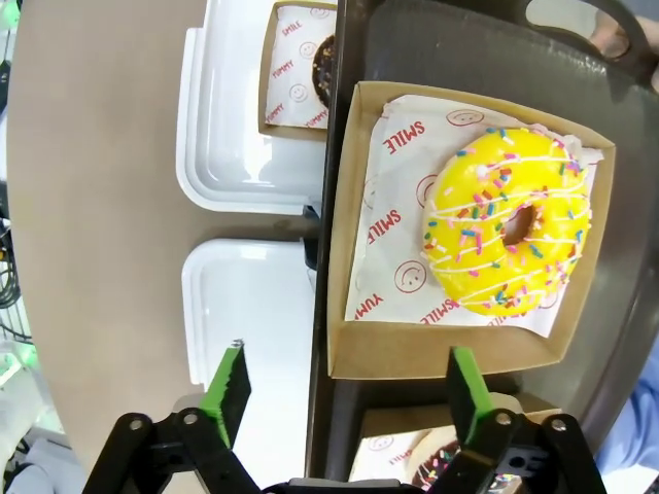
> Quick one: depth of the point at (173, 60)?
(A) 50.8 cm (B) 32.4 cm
B
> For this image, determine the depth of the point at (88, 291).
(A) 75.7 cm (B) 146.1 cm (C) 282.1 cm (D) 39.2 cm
D
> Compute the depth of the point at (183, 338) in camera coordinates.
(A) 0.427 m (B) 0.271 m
A
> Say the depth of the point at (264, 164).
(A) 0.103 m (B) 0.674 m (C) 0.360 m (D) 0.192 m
C
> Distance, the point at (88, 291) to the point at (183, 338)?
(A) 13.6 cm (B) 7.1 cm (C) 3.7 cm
A
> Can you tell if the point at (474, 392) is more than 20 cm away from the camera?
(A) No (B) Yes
A
